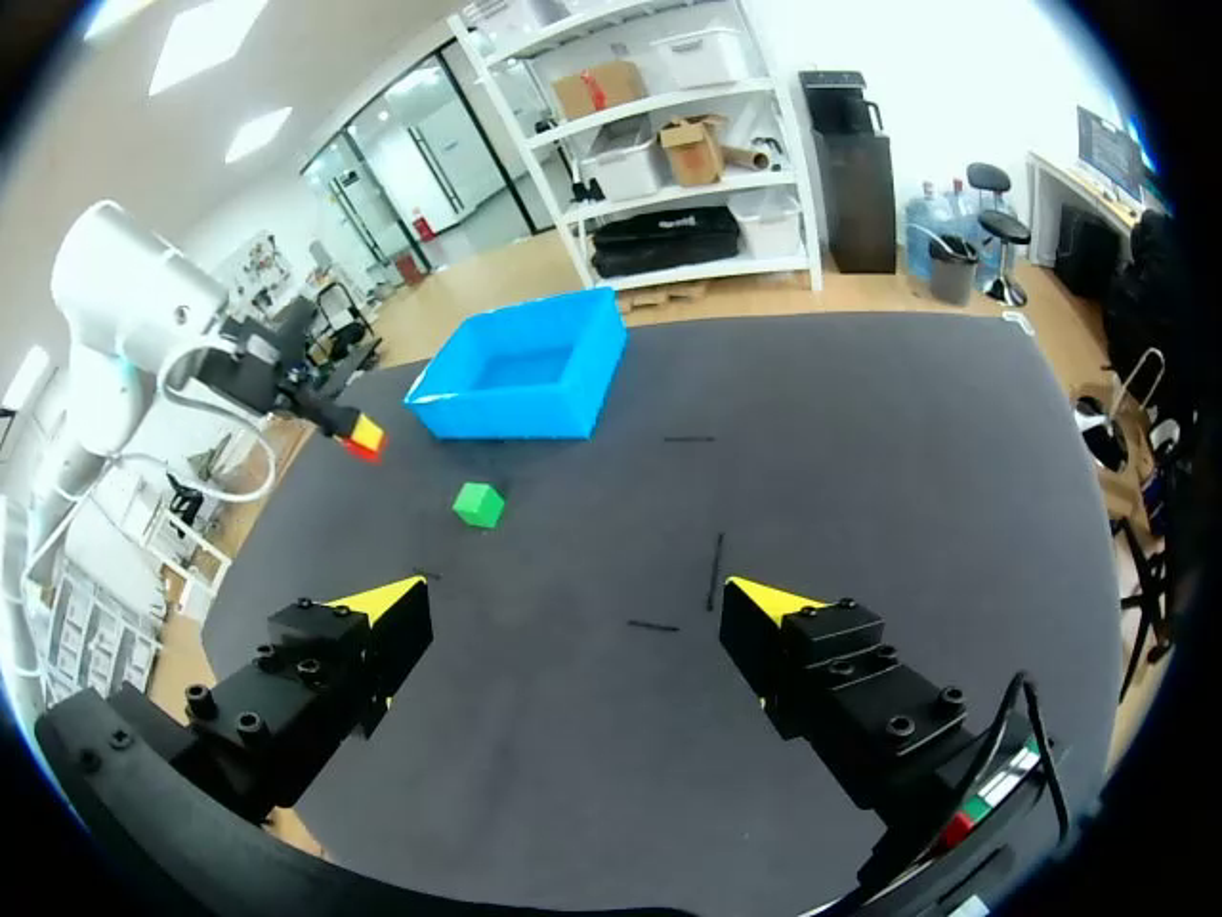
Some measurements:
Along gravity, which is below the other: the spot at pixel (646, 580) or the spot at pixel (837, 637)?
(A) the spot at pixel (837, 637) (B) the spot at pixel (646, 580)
B
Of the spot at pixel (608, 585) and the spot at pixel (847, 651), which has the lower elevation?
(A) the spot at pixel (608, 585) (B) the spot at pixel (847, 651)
A
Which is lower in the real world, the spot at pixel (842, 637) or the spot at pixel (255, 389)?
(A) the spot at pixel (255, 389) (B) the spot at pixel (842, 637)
B
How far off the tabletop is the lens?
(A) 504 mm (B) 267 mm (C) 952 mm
B
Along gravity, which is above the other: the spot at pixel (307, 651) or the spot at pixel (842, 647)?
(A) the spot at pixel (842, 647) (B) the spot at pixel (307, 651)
B
